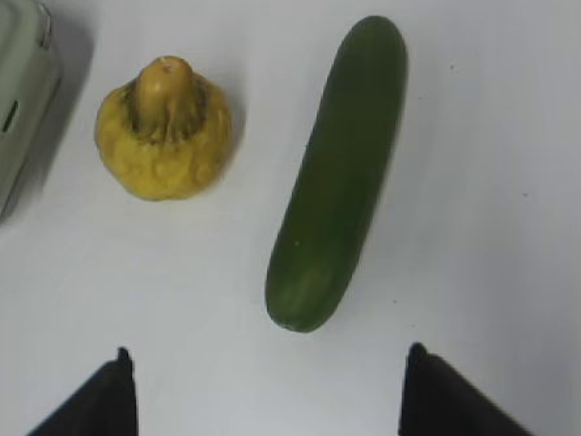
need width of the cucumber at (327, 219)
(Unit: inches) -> 1.7 inches
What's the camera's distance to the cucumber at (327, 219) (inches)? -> 12.6 inches
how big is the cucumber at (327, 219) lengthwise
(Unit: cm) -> 18.2 centimetres
